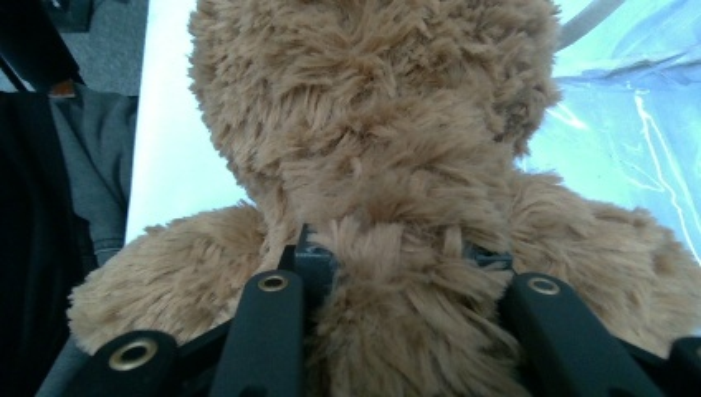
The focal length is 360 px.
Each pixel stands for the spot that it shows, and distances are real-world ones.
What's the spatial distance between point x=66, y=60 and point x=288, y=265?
46.3cm
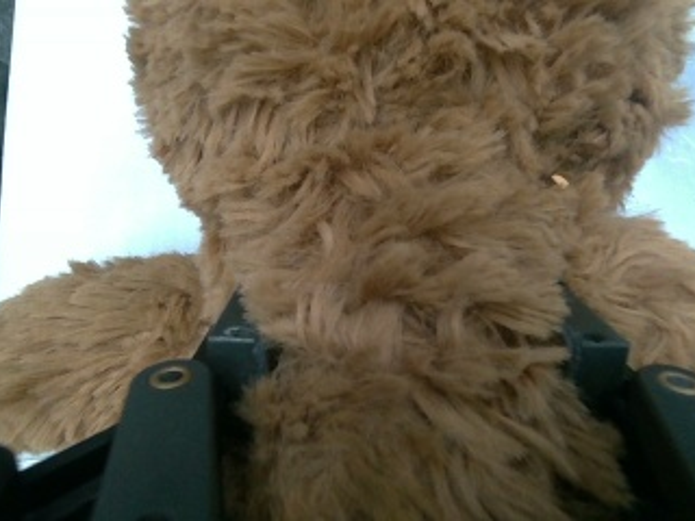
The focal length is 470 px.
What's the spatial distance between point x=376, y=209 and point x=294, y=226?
1.4cm
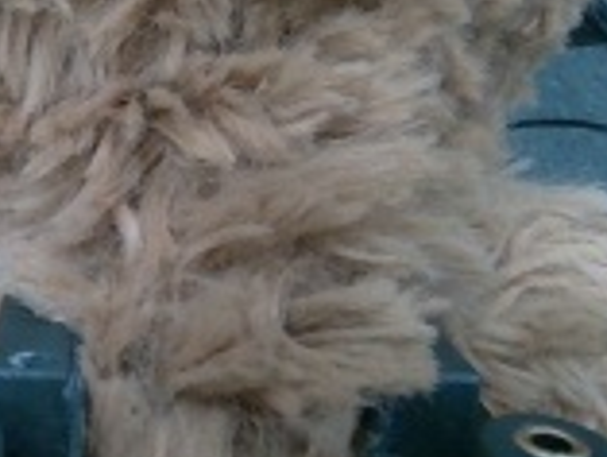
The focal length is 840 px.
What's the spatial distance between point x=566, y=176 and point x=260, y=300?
155.7cm
